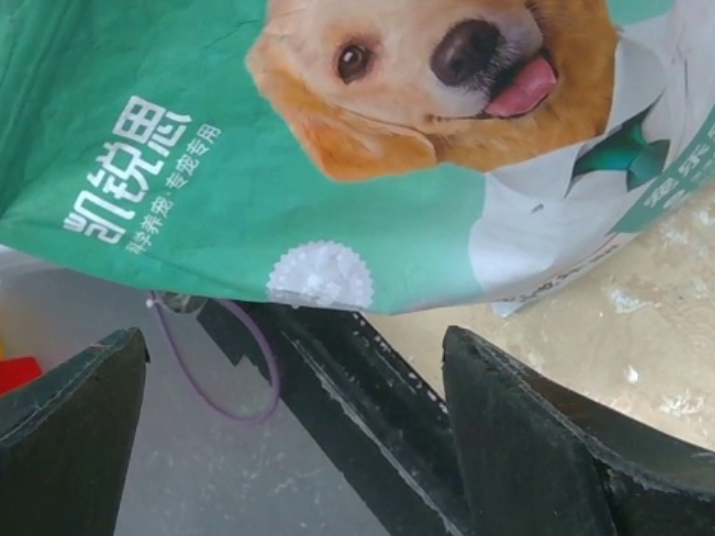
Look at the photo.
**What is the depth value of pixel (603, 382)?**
Along the camera's viewing axis, pixel (603, 382) is 43.5cm out.

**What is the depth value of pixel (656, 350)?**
Along the camera's viewing axis, pixel (656, 350) is 41.7cm out.

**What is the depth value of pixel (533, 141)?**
Along the camera's viewing axis, pixel (533, 141) is 22.7cm out.

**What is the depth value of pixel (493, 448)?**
Along the camera's viewing axis, pixel (493, 448) is 11.4cm out.

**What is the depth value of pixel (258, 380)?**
Along the camera's viewing axis, pixel (258, 380) is 59.0cm out.

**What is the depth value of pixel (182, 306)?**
Along the camera's viewing axis, pixel (182, 306) is 64.1cm out.

